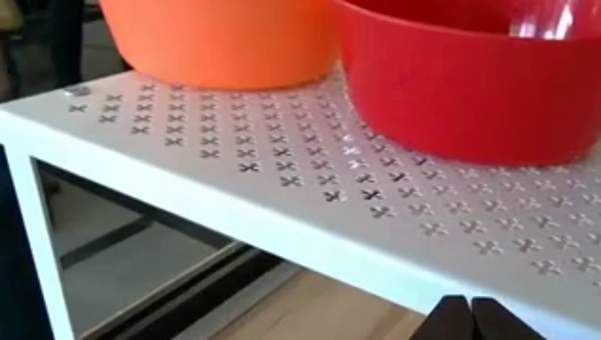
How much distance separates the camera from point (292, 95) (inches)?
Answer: It's about 10.6 in away.
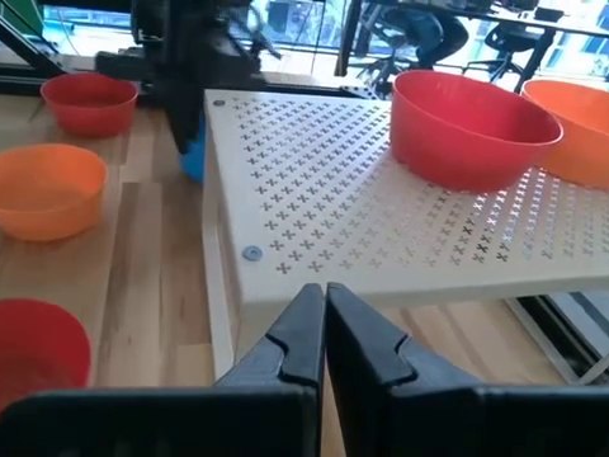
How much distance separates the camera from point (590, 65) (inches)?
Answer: It's about 164.8 in away.
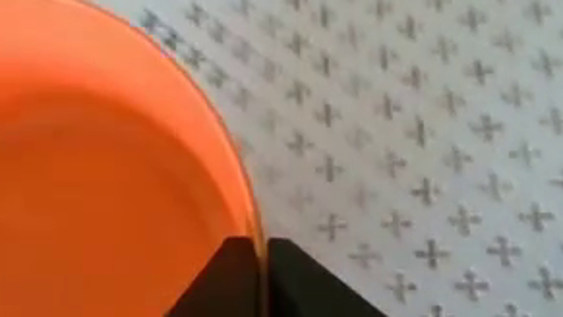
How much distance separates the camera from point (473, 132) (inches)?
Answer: It's about 6.9 in away.
